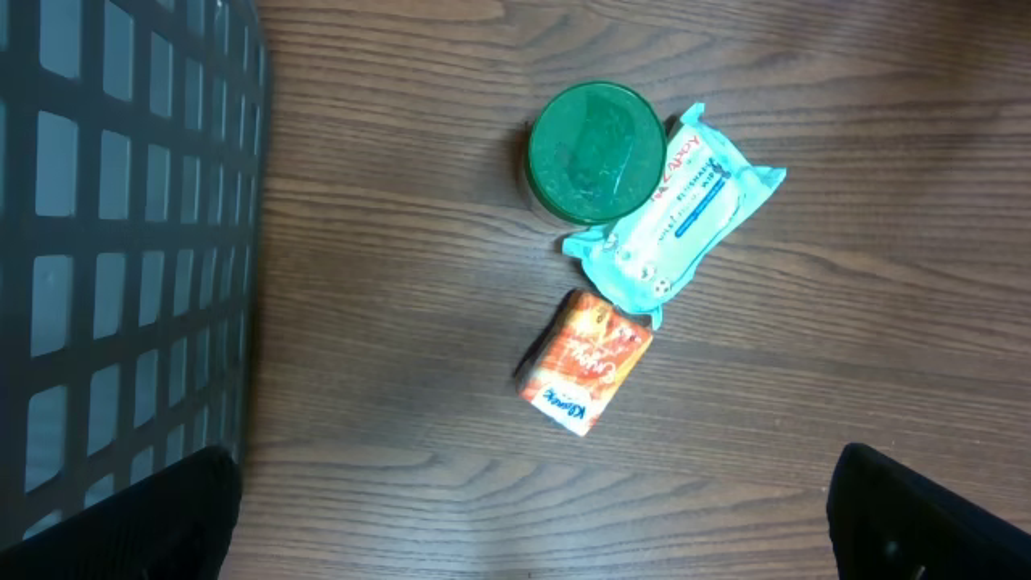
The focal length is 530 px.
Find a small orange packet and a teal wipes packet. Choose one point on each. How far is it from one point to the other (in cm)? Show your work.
Small orange packet: pixel (596, 343), depth ≈ 30.8 cm
Teal wipes packet: pixel (638, 252), depth ≈ 30.6 cm
Difference in the image plane ≈ 5.9 cm
Depth difference = 30.8 - 30.6 = 0.2 cm
Total distance = sqrt(difference in the image plane^2 + depth difference^2) = sqrt(5.9^2 + 0.2^2) = 5.9 cm
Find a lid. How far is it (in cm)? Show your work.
Pixel: (596, 158)
Edges: (582, 224), (610, 82)
Apparent size = sqrt((610 - 582)^2 + (224 - 82)^2) = 145 px
Actual size ≈ 6.6 cm
Depth = focal length * actual size / apparent size = 530 * 6.6 / 145 = 24.1 cm
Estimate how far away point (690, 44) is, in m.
0.324
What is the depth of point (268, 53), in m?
0.281
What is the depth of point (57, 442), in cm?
14.9
